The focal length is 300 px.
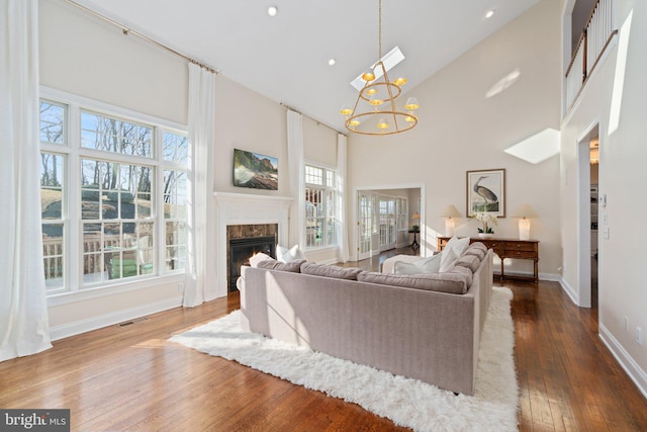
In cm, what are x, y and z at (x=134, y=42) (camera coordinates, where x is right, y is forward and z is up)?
(-237, 380, 217)

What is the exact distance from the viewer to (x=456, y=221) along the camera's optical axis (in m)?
6.86

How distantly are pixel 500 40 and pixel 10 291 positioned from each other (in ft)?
28.8

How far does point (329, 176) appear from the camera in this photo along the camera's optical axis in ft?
26.0

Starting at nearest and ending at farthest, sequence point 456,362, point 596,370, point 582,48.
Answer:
point 456,362
point 596,370
point 582,48

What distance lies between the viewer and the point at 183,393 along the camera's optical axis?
2.25 meters

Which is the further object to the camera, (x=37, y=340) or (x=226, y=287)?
(x=226, y=287)

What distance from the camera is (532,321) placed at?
369 centimetres

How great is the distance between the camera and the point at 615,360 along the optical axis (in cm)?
269

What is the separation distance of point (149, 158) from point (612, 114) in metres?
5.24

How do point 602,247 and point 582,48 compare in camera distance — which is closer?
point 602,247

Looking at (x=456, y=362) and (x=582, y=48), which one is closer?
(x=456, y=362)

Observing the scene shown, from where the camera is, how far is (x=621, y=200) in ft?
8.84

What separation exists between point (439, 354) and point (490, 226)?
517 centimetres

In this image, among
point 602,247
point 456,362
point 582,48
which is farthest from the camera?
point 582,48

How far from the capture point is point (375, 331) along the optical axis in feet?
8.11

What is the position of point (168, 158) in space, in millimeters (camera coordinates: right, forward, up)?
(-2231, 4352, 828)

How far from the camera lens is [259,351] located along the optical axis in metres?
2.85

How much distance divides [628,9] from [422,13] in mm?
3209

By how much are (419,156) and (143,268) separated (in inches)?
239

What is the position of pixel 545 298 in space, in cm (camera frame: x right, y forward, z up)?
(342, 467, -128)

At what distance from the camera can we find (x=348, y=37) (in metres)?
5.18

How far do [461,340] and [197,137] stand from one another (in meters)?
4.19
